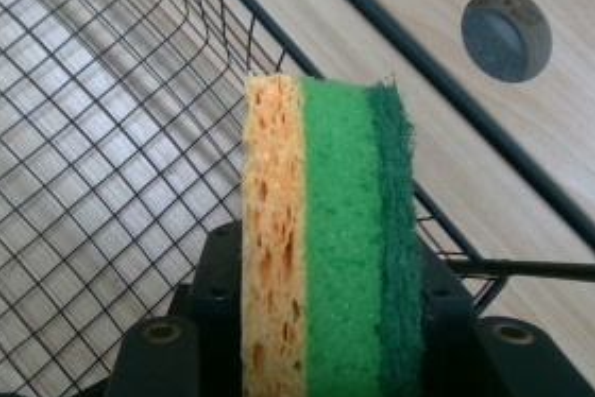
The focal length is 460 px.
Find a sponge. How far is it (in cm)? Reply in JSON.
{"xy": [332, 262], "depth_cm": 6.7}
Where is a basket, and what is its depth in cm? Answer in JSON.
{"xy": [32, 107], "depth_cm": 18.5}
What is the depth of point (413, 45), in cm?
8.2
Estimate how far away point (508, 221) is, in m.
0.216
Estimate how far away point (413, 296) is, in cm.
6.7
